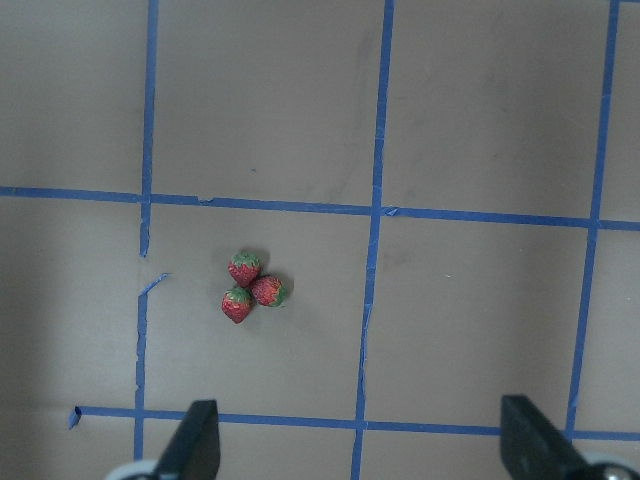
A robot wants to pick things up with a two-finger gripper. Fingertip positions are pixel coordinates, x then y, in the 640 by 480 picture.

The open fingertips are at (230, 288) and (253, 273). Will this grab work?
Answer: No

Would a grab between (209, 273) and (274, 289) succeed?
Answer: No

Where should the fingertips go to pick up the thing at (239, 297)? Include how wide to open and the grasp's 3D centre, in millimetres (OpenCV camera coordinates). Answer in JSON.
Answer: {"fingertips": [[235, 245], [267, 315]], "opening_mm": 80, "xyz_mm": [-72, 41, 481]}

